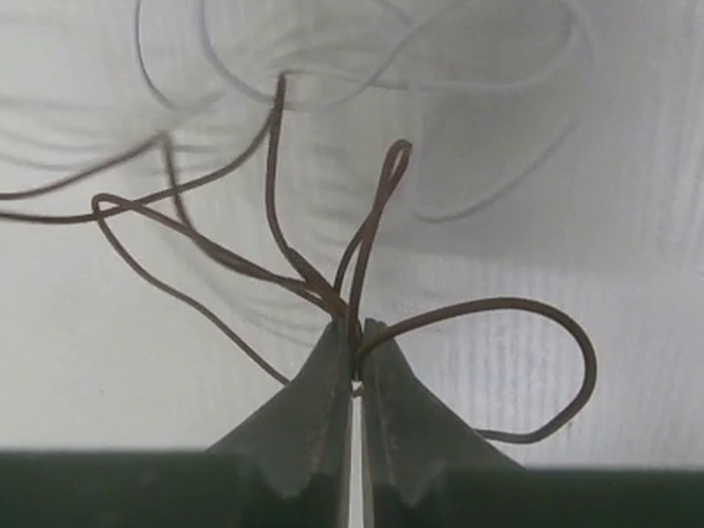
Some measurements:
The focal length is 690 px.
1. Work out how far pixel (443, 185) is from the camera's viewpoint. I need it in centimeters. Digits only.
16.5
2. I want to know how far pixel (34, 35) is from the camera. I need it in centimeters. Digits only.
18.0
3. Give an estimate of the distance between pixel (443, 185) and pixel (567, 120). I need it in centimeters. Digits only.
3.2
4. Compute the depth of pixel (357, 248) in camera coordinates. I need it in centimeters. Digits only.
17.9
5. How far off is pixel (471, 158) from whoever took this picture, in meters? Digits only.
0.159
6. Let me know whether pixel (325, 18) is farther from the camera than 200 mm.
no
